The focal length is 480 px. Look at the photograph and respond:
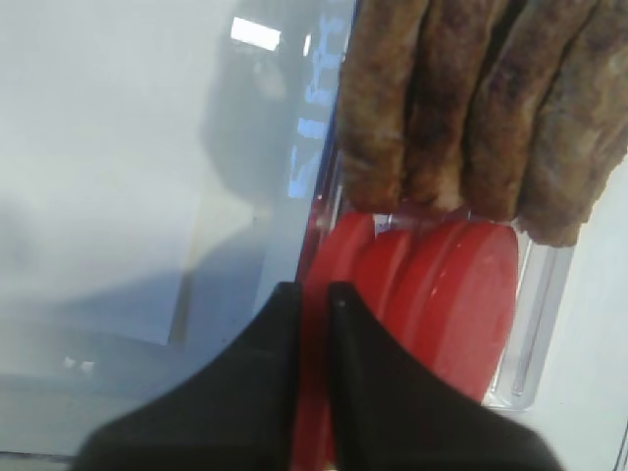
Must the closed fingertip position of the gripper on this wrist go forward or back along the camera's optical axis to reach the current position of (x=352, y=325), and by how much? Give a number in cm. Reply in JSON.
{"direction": "back", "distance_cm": 2.9}

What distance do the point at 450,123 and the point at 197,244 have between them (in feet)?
0.334

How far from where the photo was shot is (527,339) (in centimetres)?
21.8

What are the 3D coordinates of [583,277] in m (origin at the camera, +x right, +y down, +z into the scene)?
(0.122, 0.026, 0.221)

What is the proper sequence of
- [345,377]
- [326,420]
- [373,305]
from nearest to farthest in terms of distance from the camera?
[345,377]
[326,420]
[373,305]

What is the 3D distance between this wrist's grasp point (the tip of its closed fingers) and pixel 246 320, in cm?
7.0

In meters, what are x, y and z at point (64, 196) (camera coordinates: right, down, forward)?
(-0.087, -0.008, 0.166)

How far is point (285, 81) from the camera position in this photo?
0.575 feet

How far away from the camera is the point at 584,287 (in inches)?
8.73

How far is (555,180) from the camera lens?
0.467 ft

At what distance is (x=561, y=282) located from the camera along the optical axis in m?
0.217

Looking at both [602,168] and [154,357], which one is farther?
[154,357]

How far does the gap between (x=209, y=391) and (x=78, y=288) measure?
12.4 centimetres

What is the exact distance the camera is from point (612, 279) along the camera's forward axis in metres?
0.224

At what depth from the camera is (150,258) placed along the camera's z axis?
0.175m

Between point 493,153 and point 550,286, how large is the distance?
0.360 feet

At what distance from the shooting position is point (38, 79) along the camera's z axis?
159mm

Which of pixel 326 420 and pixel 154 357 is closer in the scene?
pixel 326 420

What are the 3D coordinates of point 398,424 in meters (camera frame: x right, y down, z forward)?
(0.010, 0.025, 0.058)

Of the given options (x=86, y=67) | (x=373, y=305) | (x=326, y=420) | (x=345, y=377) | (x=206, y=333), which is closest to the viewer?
(x=345, y=377)

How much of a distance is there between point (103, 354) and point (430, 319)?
4.63 inches

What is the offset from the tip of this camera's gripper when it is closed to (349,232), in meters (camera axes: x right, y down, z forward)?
(0.009, -0.022, 0.008)

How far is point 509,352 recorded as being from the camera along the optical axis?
217mm

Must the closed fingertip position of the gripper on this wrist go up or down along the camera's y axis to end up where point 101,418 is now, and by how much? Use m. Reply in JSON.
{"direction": "down", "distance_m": 0.048}

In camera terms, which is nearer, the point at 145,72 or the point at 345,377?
the point at 345,377

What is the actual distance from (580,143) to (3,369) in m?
0.201

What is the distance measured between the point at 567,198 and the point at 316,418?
0.325 ft
